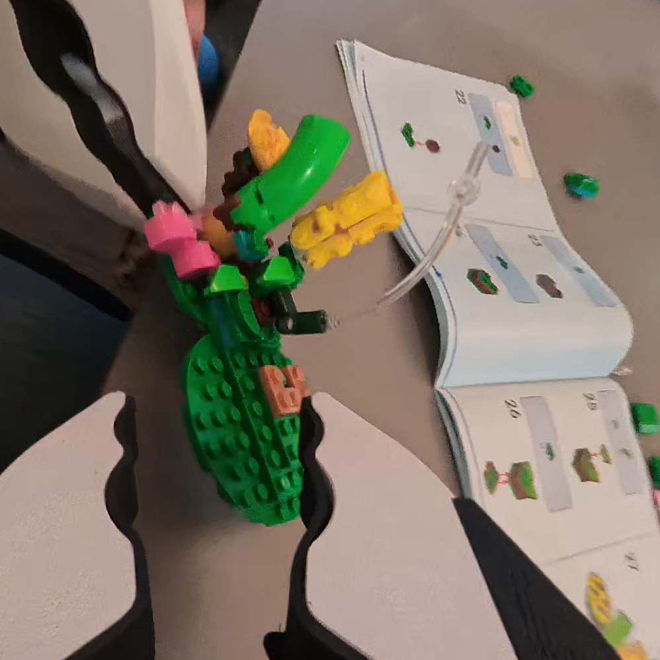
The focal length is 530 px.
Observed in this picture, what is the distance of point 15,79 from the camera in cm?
15.6

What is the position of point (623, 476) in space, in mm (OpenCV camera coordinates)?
(143, 79, 294)

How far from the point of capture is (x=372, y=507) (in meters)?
0.089

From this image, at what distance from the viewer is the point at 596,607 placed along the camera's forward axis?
25.0 cm

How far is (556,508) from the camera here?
26.0 centimetres

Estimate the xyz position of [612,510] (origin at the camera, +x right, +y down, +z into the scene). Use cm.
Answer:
(13.3, 9.3, 28.1)

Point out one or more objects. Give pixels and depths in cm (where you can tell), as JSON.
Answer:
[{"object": "clear tube", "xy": [446, 224]}, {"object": "round green studded plate", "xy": [240, 437], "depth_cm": 14.9}, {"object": "open instruction booklet", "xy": [536, 321], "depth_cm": 28.0}]

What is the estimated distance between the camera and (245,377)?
162 millimetres

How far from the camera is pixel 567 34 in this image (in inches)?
18.58

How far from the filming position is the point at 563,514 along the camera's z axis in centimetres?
26.1

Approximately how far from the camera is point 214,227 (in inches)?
6.72
